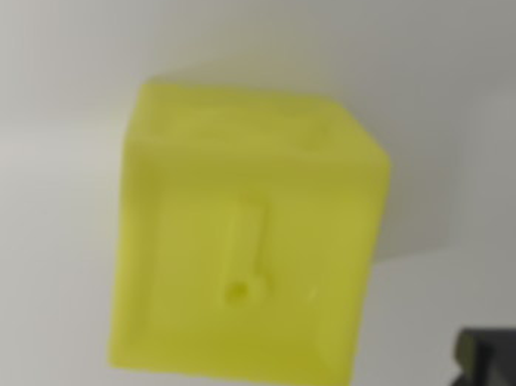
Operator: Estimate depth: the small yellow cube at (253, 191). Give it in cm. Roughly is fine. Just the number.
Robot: 15
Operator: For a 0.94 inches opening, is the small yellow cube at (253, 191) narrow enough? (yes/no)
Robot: no
